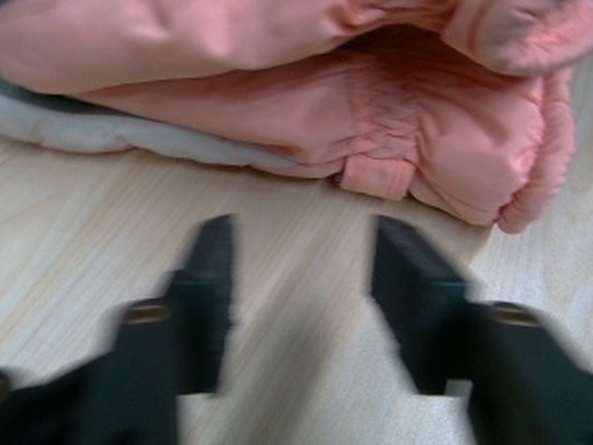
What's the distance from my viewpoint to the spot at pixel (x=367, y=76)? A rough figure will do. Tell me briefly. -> About 14 centimetres from the camera.
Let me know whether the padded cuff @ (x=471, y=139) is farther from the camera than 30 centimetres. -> Nope.
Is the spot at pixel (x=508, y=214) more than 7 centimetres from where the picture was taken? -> Yep.
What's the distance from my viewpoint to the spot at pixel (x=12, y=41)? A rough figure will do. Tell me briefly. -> Somewhere near 12 centimetres.
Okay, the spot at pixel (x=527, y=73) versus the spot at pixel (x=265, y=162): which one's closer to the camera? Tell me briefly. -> The spot at pixel (x=527, y=73) is in front.
